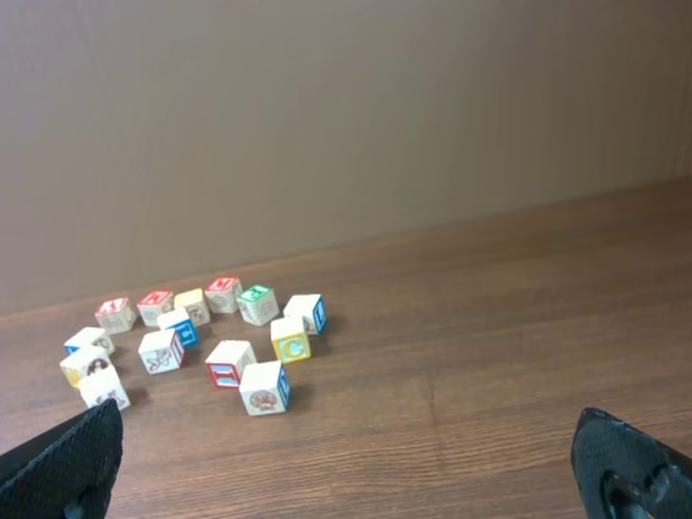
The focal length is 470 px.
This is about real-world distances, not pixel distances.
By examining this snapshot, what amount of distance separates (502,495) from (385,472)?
73 millimetres

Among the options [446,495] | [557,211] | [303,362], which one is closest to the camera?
[446,495]

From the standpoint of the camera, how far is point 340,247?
641 millimetres

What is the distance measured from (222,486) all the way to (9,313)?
1.689 feet

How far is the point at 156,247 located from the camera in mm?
633

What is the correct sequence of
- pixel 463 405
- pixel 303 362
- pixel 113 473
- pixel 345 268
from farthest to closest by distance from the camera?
pixel 345 268 > pixel 303 362 > pixel 463 405 > pixel 113 473

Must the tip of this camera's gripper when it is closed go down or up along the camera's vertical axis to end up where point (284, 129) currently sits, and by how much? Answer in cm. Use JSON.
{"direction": "up", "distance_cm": 19.7}

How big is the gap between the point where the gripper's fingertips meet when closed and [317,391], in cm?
30.4

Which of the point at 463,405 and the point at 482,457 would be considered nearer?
the point at 482,457

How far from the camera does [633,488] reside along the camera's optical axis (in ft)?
0.248

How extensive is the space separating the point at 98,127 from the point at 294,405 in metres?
0.424

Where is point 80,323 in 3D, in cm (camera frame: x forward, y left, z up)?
(58.0, 33.1, -8.0)

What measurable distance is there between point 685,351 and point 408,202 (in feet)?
1.185

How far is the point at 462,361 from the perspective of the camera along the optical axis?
0.389 m

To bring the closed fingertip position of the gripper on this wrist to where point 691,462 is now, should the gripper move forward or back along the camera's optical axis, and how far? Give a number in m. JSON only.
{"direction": "back", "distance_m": 0.025}

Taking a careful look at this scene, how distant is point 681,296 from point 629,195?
0.835 ft

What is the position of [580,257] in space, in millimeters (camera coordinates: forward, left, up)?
(503, -253, 2)

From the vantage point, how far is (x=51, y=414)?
42.6 centimetres

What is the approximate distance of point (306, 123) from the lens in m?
0.580

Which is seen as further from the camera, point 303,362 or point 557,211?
point 557,211

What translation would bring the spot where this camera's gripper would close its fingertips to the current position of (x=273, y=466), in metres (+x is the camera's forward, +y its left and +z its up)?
(0.231, 0.051, -0.110)

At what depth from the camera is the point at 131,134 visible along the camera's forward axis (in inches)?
22.52

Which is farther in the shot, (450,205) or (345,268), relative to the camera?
(450,205)

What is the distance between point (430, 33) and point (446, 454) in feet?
1.512

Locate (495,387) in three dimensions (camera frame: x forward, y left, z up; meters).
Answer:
(0.356, -0.114, -0.097)

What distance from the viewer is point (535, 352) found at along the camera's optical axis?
382 mm

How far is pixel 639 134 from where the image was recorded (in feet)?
2.017
